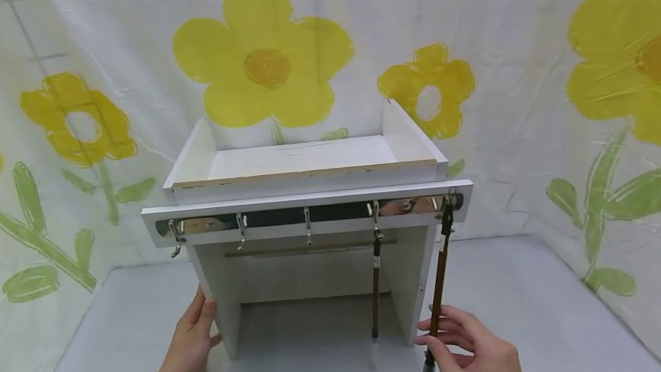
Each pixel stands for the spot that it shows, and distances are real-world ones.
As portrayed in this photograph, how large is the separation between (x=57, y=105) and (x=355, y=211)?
0.519m

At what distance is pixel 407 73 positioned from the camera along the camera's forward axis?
0.619m

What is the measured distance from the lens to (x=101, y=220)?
0.698m

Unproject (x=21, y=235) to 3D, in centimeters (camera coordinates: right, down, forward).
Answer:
(-51.2, 8.9, 55.6)

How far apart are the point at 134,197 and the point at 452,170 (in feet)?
2.029

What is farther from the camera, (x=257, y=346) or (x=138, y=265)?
(x=138, y=265)

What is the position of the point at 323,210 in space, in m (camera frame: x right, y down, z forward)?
(-0.010, 0.034, 0.461)

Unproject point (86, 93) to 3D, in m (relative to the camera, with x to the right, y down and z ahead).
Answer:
(-0.397, -0.169, 0.576)

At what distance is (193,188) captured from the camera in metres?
0.401

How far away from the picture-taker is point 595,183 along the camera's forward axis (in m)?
0.656

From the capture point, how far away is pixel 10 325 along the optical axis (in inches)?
20.05

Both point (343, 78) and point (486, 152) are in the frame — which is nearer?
point (343, 78)

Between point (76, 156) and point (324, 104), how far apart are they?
448 mm

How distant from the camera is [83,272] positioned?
70.7 centimetres

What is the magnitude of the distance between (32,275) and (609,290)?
98.8 centimetres

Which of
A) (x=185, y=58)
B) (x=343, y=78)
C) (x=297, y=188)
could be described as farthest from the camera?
(x=343, y=78)

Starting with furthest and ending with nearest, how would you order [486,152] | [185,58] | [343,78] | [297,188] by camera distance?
[486,152], [343,78], [185,58], [297,188]

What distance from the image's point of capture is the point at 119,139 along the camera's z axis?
0.625 meters

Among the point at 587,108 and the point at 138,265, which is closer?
the point at 587,108

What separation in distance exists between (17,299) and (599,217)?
964 mm

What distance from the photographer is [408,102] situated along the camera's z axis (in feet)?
2.088

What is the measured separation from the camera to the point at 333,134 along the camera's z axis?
2.185 ft

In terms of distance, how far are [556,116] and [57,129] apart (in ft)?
2.765
